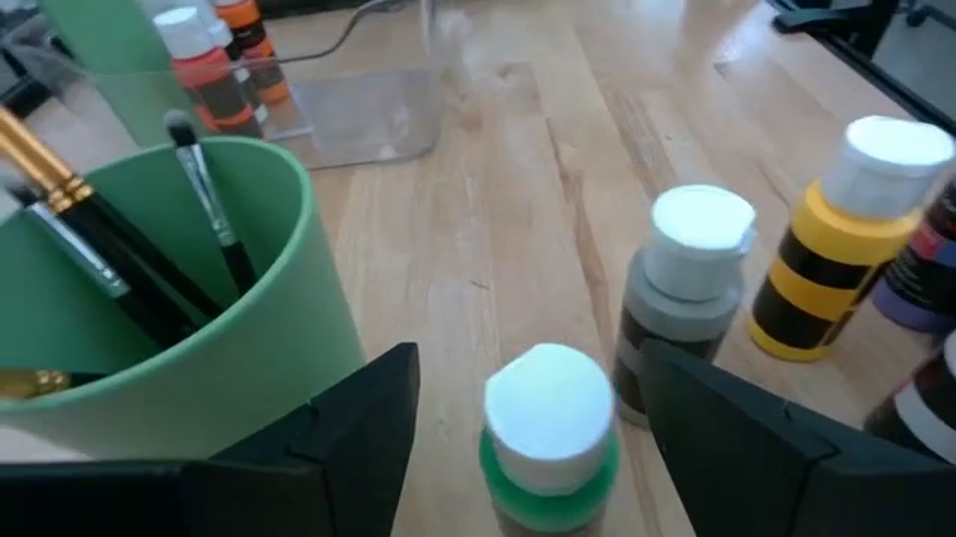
With x set to the green-banded bottle seen at <551, 421>'s center column, would img[:, x:] contain the cup seen at <224, 358>'s center?
No.
If a crop box centered on the cup seen at <224, 358> were slid until it was centered on the green-banded bottle seen at <551, 421>, would it slide right or left?
Right.
